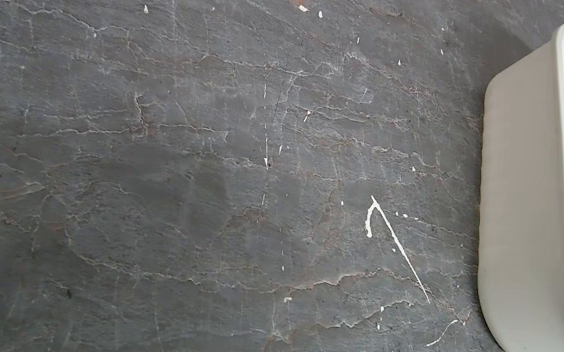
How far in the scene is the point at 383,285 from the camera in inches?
9.15

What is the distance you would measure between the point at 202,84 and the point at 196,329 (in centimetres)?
11.7

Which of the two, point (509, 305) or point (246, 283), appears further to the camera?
point (509, 305)

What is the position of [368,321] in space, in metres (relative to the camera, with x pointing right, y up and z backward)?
(0.046, -0.075, -0.220)

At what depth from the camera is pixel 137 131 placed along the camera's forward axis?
0.596 feet

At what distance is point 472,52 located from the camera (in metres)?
0.363

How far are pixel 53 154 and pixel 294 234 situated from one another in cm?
12.2

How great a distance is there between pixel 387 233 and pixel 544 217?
87 millimetres

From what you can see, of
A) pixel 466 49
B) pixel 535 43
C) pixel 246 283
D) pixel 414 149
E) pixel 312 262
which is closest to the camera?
pixel 246 283

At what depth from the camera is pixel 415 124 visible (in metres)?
0.293

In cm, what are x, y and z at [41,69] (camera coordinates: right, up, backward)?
(-10.9, 4.5, -16.6)

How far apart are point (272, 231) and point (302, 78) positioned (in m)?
0.097

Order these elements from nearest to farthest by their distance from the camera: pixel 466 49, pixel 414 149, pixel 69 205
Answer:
pixel 69 205, pixel 414 149, pixel 466 49

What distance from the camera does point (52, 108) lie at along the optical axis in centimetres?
16.4

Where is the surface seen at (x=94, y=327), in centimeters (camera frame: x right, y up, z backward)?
(-7.6, -5.7, -14.9)

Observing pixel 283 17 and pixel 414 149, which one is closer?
pixel 283 17

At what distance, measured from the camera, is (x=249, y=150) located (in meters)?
0.212

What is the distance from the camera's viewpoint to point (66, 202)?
0.156m

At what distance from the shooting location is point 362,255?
23.1 cm

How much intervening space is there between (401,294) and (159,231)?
14.7cm

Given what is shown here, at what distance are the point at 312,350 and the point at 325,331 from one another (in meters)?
0.012

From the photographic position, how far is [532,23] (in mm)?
448

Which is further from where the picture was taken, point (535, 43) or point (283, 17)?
point (535, 43)
